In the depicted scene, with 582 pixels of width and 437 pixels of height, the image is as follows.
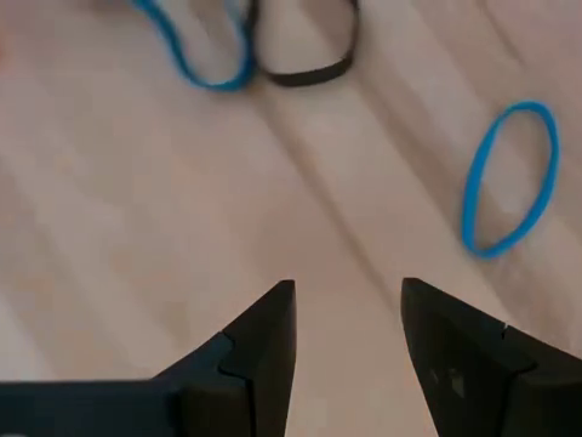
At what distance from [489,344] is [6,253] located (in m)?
0.262

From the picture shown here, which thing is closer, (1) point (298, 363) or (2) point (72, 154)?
(1) point (298, 363)

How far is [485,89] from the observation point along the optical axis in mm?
186

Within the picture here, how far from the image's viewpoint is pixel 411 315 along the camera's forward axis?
3.73 inches

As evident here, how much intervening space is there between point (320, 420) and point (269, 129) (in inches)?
6.09

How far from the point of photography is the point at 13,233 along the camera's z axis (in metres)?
0.234

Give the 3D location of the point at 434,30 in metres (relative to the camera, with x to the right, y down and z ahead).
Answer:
(0.071, -0.092, 0.190)

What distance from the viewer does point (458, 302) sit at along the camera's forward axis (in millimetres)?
86

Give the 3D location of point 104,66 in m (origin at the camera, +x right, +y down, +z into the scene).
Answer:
(-0.102, -0.084, 0.221)

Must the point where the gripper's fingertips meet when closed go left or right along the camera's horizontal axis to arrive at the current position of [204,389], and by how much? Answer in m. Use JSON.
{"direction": "left", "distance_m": 0.025}

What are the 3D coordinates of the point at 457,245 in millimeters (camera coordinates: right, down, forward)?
(83, 13, 190)

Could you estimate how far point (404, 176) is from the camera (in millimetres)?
194

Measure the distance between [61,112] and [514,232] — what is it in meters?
0.250

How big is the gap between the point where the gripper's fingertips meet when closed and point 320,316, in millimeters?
99

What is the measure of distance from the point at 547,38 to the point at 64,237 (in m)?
0.273

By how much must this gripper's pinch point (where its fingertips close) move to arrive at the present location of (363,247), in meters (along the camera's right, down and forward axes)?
(0.021, -0.006, 0.089)

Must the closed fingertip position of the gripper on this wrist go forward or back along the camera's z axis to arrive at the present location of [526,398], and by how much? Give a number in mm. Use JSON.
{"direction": "back", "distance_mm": 56}

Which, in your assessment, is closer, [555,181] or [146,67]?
[555,181]

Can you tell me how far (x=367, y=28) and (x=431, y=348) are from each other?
16.7 cm

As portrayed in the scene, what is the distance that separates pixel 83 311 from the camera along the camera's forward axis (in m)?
0.227

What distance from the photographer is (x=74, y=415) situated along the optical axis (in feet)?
0.119

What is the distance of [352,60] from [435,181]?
73mm

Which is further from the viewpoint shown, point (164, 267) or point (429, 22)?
point (164, 267)

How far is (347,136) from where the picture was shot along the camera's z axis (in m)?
0.198

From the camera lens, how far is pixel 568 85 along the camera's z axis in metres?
0.179
